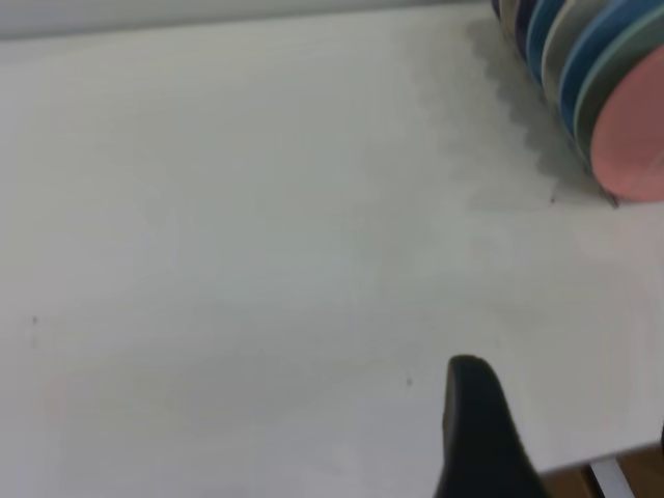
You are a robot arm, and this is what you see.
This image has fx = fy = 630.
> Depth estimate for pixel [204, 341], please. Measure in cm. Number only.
50.1
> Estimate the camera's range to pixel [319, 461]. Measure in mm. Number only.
458
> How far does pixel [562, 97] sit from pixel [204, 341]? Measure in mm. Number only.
399
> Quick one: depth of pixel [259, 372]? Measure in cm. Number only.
49.1
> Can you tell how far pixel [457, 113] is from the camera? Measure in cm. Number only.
67.4
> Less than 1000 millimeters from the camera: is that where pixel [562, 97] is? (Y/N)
Y
